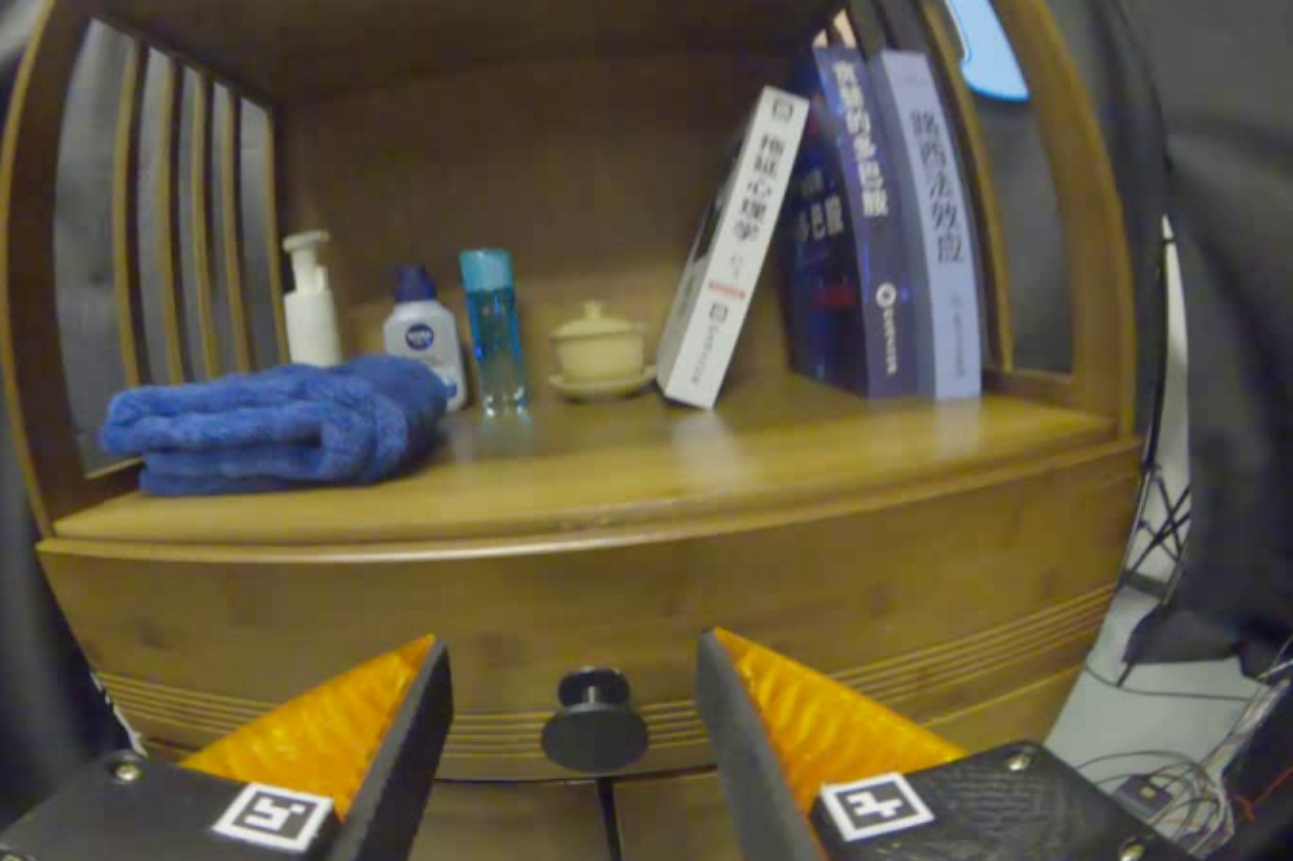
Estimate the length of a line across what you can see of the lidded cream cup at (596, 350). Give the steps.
Physical size ≈ 7.2 cm
Opposite edges: (553, 350), (649, 350)
Size in pixels = 649 - 553 = 96 px
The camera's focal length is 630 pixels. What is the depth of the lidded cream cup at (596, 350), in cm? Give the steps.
Distance from the camera = focal length · physical size / size in pixels = 630 · 7.2 / 96 = 47.2 cm
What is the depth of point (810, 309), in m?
0.452
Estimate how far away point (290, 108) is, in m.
0.526
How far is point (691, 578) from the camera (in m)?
0.215
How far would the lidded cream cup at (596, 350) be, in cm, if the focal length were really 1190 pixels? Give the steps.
Distance from the camera = focal length · physical size / size in pixels = 1190 · 7.2 / 96 = 89.2 cm
